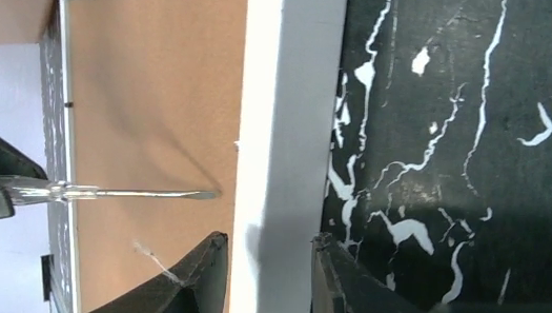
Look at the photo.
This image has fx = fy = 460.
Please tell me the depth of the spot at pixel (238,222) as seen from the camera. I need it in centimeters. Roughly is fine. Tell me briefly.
The depth of the spot at pixel (238,222) is 16 centimeters.
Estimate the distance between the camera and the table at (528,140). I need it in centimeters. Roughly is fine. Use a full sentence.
The table at (528,140) has a depth from the camera of 10 centimeters.
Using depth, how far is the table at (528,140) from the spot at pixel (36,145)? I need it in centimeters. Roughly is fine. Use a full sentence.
The straight-line distance between the table at (528,140) and the spot at pixel (36,145) is 79 centimeters.
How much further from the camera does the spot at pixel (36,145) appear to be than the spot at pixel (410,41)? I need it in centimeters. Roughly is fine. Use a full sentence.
In this image, the spot at pixel (36,145) is behind the spot at pixel (410,41) by roughly 62 centimeters.
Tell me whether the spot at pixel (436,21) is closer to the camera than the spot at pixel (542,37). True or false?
false
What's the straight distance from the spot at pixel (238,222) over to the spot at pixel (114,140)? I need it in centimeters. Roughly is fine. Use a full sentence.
Taking depth into account, the spot at pixel (238,222) and the spot at pixel (114,140) are 19 centimeters apart.
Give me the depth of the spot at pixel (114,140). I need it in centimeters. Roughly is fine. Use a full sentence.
The distance between the lens and the spot at pixel (114,140) is 32 centimeters.
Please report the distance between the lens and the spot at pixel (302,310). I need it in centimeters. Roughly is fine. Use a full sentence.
In this image, the depth of the spot at pixel (302,310) is roughly 16 centimeters.
